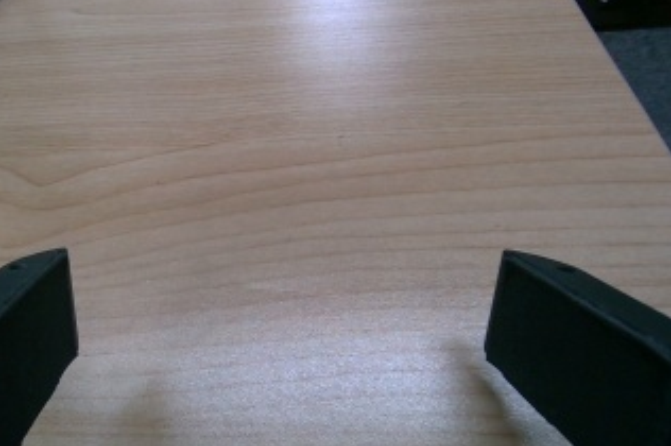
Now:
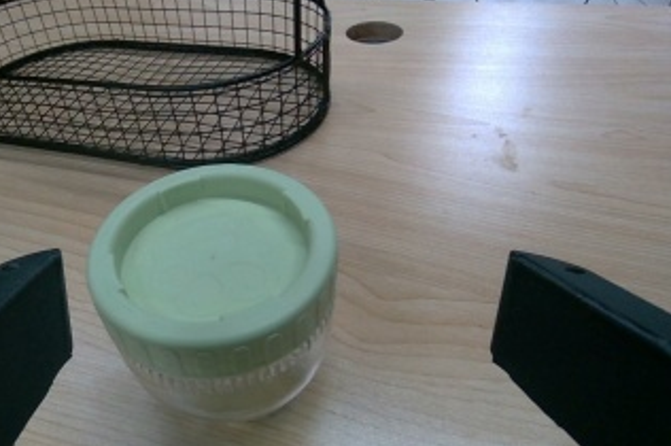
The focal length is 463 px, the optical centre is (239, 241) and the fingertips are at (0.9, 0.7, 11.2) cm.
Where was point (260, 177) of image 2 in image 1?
out of view
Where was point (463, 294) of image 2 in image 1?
[143, 149]
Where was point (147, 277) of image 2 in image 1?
out of view
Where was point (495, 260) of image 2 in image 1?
[189, 97]
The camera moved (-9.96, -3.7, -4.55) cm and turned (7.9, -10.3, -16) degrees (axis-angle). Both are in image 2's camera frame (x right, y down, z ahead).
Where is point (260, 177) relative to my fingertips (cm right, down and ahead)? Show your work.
Same point in image 1: out of view, so can't triangulate
Estimated depth ≈ 16.5 cm
Right of the camera = (x − centre x) × depth / focal length = (260 − 239) × 16.5 / 463 = 0.7 cm
Down from the camera = (y − centre y) × depth / focal length = (177 − 241) × 16.5 / 463 = -2.3 cm
Offset = (right, down, depth) − fingertips = (0.7, -2.3, 16.5) − (0.9, 0.7, 11.2) = (-0.2, -3.0, 5.3) cm
Between the fingers? no
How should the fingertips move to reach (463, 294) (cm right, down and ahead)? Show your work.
Same point in image 1: (143, 149)
Lens distortion: small
With the camera's turn undone = (143, 149) rotated by (-7.9, 10.3, 16) degrees = (247, 204)
Disparity in x = 247 − 463 = -216 px
Pixels from centre = 247 − 239 = 8 px
Depth = (focal length × move right − pixels from centre × move ahead) / disparity = (463 × (-9.96) − 8 × (-4.55)) / (-216) = (-4611.48 − (-36.4)) / (-216) = -4575.08 / (-216) = 21.2 cm
Right of the camera = (x − centre x) × depth / focal length = (463 − 239) × 21.2 / 463 = 10.3 cm
Down from the camera = (y − centre y) × depth / focal length = (294 − 241) × 21.2 / 463 = 2.4 cm
Offset = (right, down, depth) − fingertips = (10.3, 2.4, 21.2) − (0.9, 0.7, 11.2) = (9.4, 1.7, 10.0) cm
Between the fingers? no
